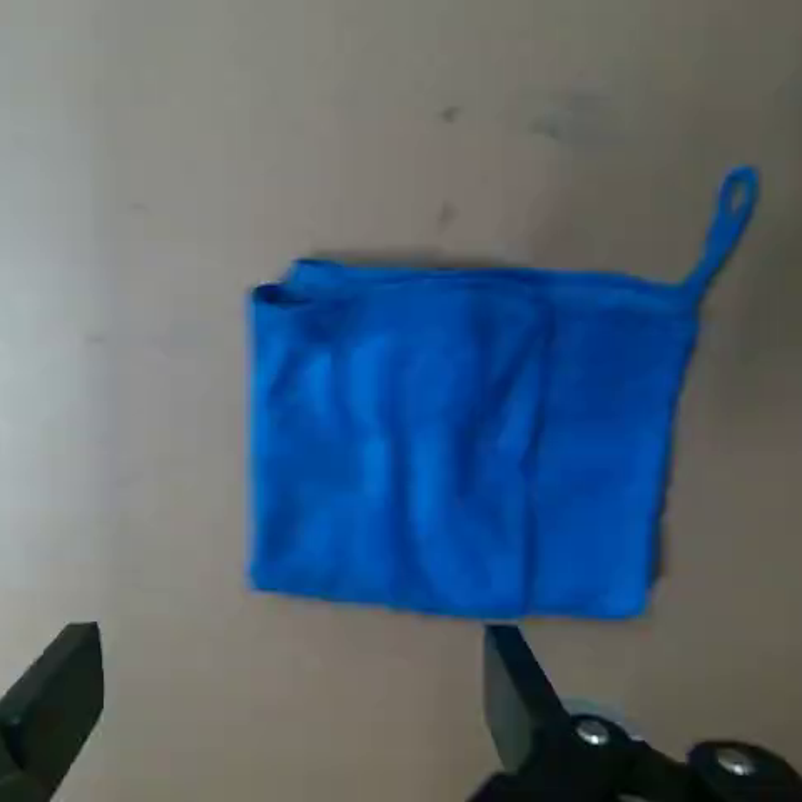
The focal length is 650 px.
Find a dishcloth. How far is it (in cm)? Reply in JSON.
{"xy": [463, 443], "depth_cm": 25.6}
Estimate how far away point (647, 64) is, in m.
0.224
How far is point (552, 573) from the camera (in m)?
0.269
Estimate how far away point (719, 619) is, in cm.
28.3
